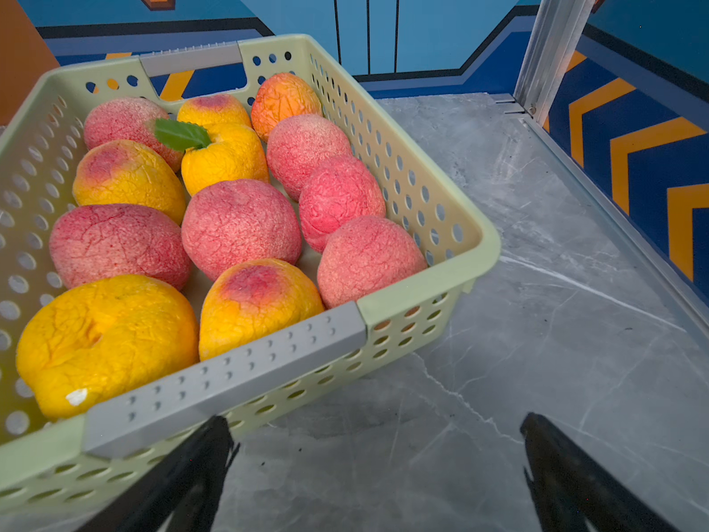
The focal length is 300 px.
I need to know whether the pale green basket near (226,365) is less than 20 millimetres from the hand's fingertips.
No

